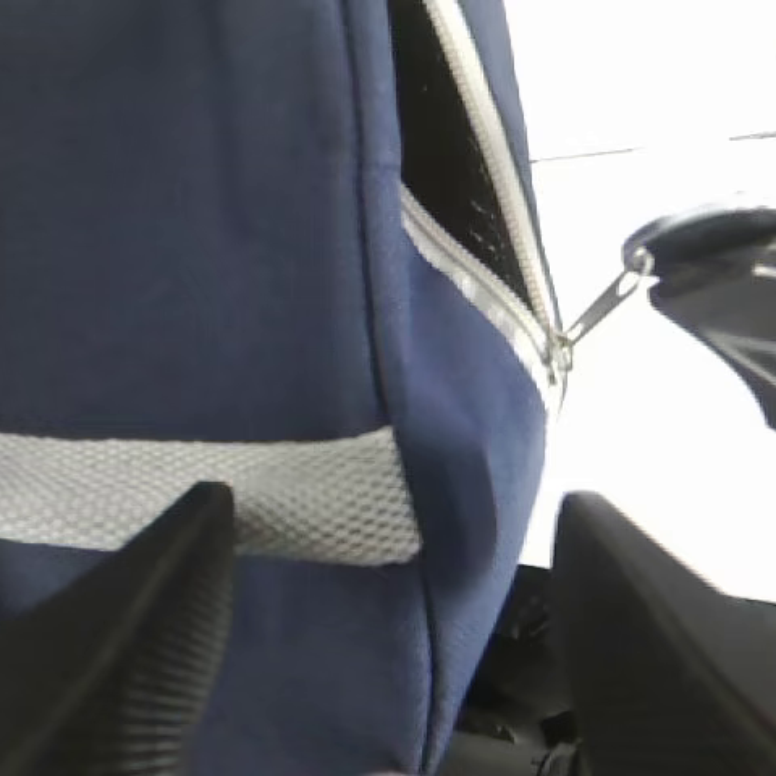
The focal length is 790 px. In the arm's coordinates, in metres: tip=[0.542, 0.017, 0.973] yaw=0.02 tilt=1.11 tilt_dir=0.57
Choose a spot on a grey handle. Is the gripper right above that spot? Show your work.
Grey handle: at (115, 487)
Where the gripper would land: (313, 587)
Error right in the image ≈ -0.021 m
Error up in the image ≈ 0.016 m
Image right, in the arm's axes = (cos(yaw), sin(yaw)) = (cos(0.02), sin(0.02)) = (1.000, 0.020)
Image up, in the arm's axes = (-sin(yaw), cos(yaw)) = (-0.020, 1.000)
Move = error right · image right + error up · image up = -0.021 · (1.000, 0.020) + 0.016 · (-0.020, 1.000) = (-0.021, 0.016) m
Target = tip + move = (0.542, 0.017) + (-0.021, 0.016) = (0.521, 0.033) m
Length of the move = √((-0.021)² + 0.016²) = 0.026 m
Lined up (within 0.02 m)? 0.026 ≥ 0.02, so no
